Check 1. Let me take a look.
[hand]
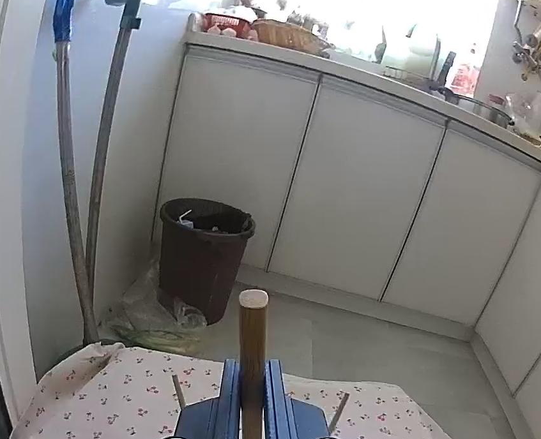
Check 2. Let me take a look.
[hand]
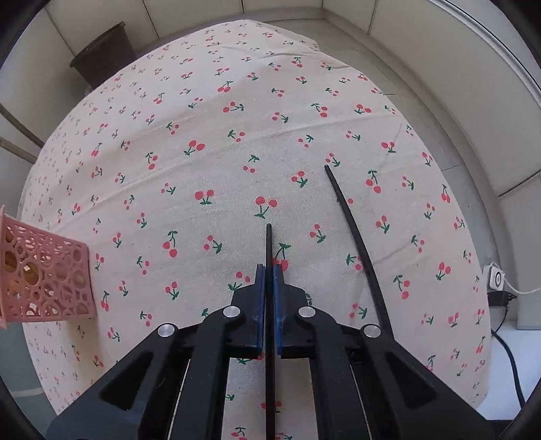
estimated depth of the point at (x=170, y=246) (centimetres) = 13.2
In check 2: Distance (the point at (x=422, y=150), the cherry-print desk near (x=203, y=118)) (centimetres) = 19.5
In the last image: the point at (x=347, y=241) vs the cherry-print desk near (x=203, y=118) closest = point at (x=347, y=241)
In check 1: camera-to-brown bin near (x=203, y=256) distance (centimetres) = 97.9
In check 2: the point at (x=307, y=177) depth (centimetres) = 14.0
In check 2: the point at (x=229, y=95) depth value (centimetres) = 15.8
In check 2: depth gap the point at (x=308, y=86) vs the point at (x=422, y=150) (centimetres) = 2.3
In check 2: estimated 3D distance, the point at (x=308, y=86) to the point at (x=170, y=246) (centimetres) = 18.3
